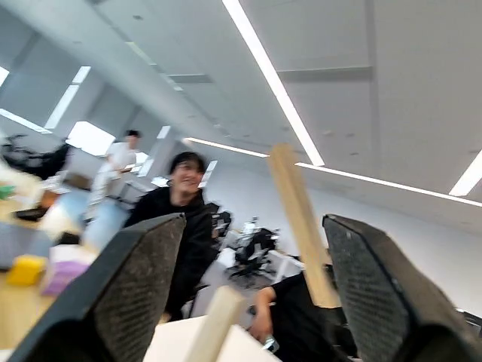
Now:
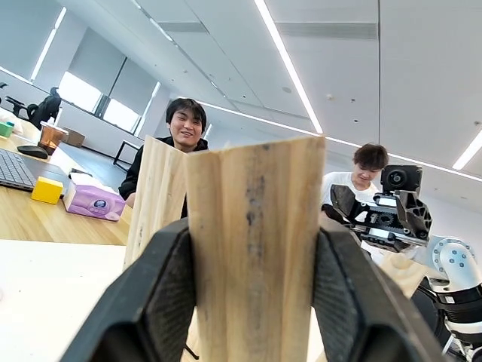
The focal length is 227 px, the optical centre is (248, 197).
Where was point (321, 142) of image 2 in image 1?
moved
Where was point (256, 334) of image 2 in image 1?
out of view
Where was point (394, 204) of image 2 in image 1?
hidden
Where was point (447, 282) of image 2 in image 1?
out of view
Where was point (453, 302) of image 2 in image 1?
out of view
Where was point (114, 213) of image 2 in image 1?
hidden
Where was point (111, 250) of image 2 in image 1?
hidden
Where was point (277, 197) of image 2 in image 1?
out of view
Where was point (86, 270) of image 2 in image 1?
out of view
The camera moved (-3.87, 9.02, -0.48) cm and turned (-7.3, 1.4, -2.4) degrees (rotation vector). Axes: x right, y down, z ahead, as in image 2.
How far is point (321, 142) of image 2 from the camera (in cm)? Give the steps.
In image 1: it moved, so can't triangulate
Depth ≈ 7.0 cm
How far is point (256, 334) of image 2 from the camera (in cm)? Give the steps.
In image 1: out of view, so can't triangulate
Depth ≈ 8.0 cm
